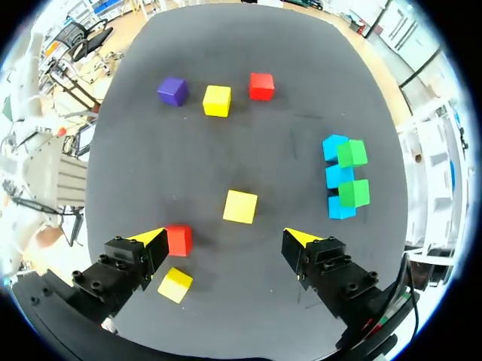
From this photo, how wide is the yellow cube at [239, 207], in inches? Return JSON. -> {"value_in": 1.2}
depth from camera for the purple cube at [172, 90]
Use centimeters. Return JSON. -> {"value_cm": 18.0}
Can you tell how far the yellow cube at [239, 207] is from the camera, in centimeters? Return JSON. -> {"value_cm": 15.7}
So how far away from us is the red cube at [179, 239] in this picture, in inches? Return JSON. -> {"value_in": 5.9}
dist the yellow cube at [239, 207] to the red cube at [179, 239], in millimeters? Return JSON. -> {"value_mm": 72}
